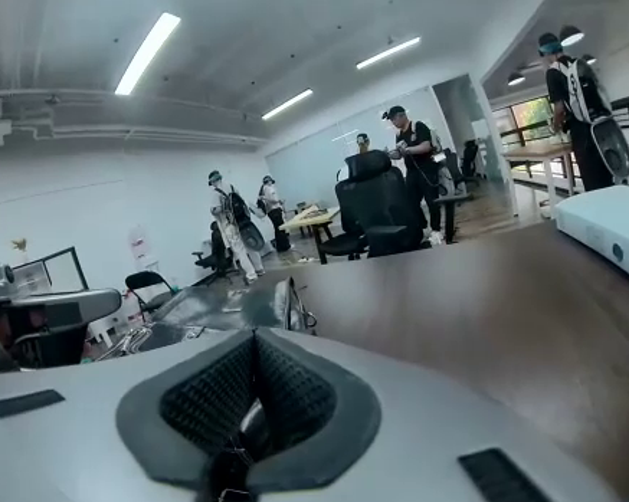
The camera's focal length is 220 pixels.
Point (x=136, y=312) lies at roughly 213 centimetres from the camera.
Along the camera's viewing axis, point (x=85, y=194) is 187 centimetres out.
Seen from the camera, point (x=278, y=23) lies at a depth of 235 centimetres.
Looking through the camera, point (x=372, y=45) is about 342 centimetres away.
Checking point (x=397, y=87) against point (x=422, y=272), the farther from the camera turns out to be point (x=397, y=87).
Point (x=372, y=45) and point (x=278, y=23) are 216 centimetres apart.
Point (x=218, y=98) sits 378 centimetres from the camera.
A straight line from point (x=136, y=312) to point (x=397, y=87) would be 623 centimetres long.
